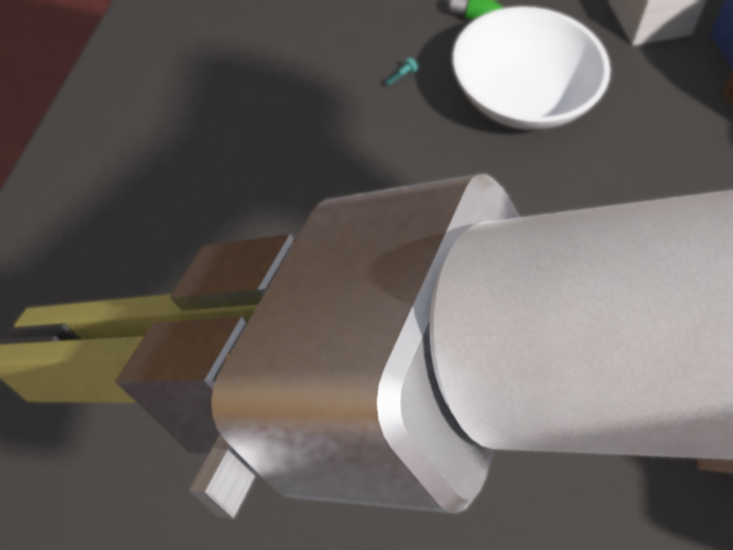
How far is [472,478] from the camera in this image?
18.1 cm

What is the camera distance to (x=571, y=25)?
24.07 inches

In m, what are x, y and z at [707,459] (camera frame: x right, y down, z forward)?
(0.173, 0.094, 0.471)

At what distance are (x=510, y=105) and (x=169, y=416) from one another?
434 millimetres

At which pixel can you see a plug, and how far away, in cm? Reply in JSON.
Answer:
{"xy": [474, 7], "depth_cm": 64.1}

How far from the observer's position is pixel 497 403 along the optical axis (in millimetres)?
165

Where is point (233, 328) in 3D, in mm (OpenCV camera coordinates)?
(-30, 12, 210)

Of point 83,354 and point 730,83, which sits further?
point 730,83

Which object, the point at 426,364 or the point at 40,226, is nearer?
the point at 426,364

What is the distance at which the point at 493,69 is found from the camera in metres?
0.623

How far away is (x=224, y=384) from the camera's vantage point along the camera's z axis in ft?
0.619

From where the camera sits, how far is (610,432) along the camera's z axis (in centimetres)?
15.6

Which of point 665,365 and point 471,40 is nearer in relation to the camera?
point 665,365

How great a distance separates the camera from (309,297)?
19.4cm

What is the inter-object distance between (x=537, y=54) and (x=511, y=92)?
0.120ft

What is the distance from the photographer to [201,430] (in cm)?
22.3

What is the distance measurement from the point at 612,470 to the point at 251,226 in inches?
9.79

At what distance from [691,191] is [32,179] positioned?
1.344 feet
